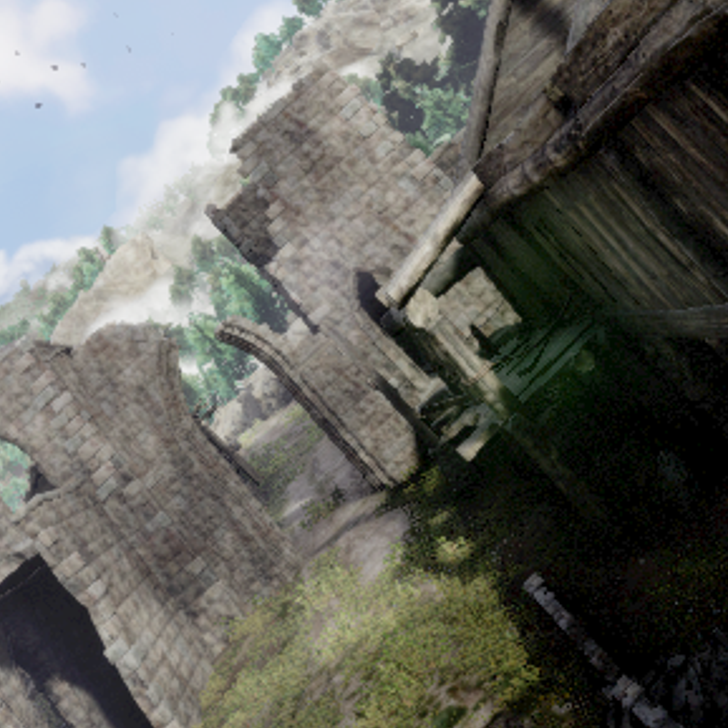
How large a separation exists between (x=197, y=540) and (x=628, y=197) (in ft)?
60.3

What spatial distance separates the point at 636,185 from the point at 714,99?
2327 mm

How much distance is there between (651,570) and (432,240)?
5426mm

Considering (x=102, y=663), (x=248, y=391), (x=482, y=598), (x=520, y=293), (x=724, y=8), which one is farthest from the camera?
(x=248, y=391)

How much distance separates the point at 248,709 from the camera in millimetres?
19096

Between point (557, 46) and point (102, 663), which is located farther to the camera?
point (102, 663)

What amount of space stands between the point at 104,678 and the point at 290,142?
16.9m

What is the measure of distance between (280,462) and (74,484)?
18.1 m

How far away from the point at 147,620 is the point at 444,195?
14.7 meters

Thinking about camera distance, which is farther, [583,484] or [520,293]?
[520,293]

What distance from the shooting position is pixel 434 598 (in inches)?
655

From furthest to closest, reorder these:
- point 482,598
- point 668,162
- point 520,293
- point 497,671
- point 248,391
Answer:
1. point 248,391
2. point 520,293
3. point 482,598
4. point 497,671
5. point 668,162

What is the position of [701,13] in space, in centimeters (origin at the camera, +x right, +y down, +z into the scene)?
(223, -238, 570)

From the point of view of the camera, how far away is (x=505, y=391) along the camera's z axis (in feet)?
44.5

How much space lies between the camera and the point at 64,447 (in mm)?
24107

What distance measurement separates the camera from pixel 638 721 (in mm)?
9696

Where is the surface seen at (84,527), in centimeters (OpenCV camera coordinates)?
(-760, 441, 2180)

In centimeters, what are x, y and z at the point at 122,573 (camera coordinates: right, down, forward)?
(-657, 556, 2205)

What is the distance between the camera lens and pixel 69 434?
79.0ft

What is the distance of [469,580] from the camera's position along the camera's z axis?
16.3 meters

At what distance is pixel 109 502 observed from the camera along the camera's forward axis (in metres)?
24.1

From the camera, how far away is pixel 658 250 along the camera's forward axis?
32.3ft

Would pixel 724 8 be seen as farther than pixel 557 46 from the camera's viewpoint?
No
